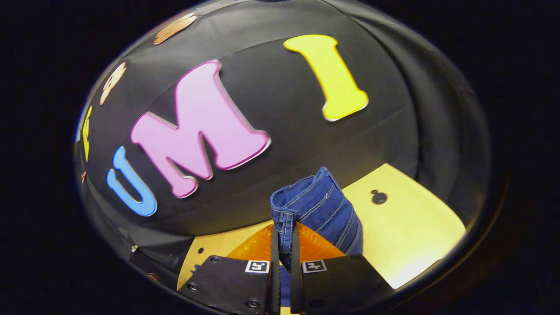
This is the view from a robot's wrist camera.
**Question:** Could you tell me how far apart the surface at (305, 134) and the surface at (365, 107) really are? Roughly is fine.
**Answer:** Measured point to point, the surface at (305, 134) and the surface at (365, 107) are 0.26 m apart.

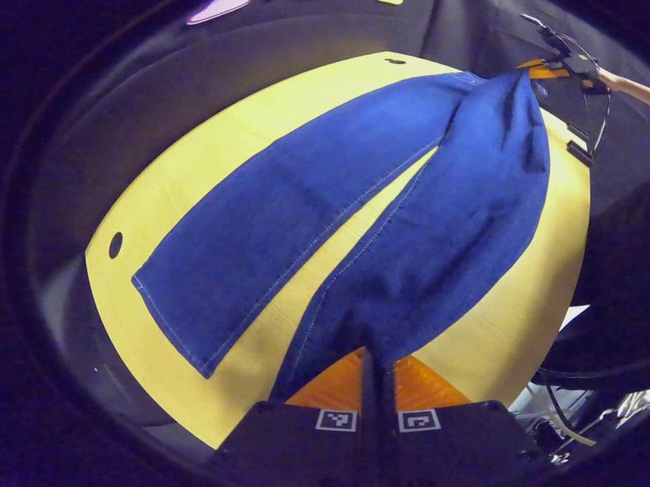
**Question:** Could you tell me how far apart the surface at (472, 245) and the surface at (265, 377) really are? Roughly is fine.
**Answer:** Measured point to point, the surface at (472, 245) and the surface at (265, 377) are 0.25 m apart.

